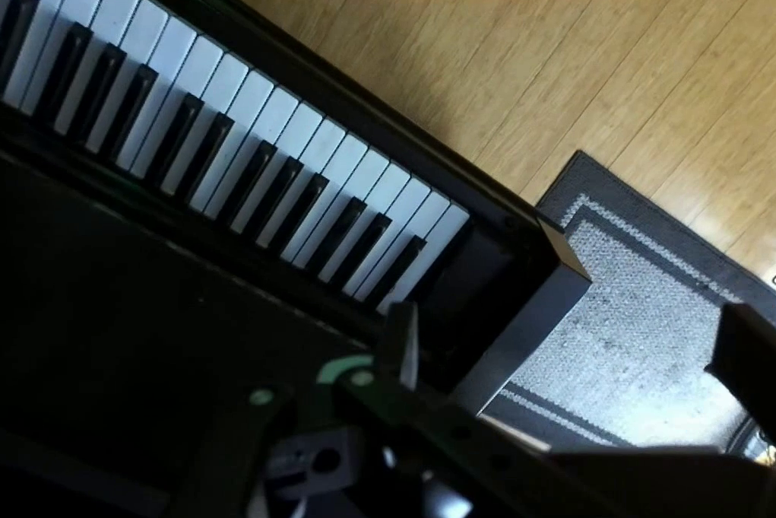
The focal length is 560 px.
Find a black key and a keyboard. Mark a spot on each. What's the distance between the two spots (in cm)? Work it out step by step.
Black key: pixel (353, 211), depth ≈ 54.0 cm
Keyboard: pixel (271, 152), depth ≈ 50.9 cm
Offset across the image ≈ 8.5 cm
Depth offset = 54.0 - 50.9 = 3.1 cm
Straight-line distance = sqrt(offset across the image^2 + depth offset^2) = sqrt(8.5^2 + 3.1^2) = 9.0 cm
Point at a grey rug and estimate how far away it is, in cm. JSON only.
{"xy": [612, 386], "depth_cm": 157.4}
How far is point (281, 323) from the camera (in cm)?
50.4
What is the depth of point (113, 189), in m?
0.479
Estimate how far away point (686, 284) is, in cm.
146.5
